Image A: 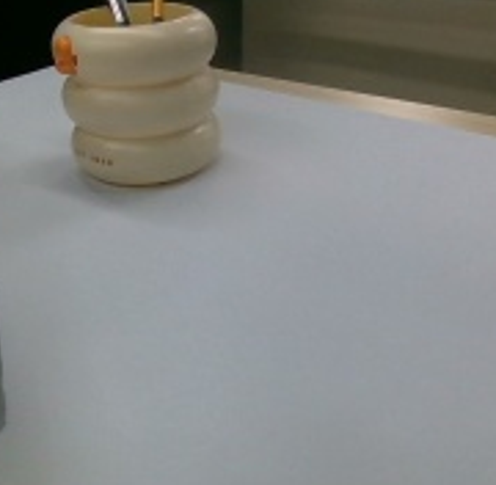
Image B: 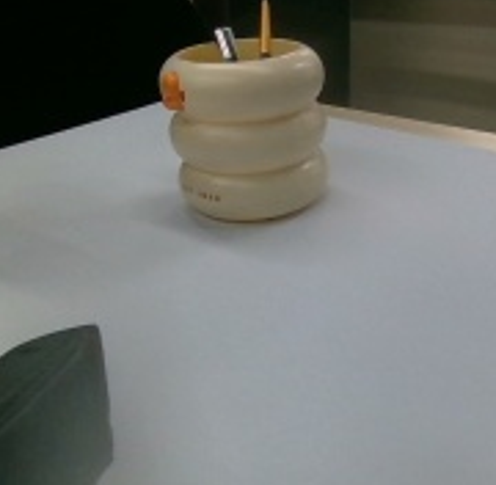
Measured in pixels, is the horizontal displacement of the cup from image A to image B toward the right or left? Right
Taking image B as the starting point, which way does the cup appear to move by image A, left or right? Left
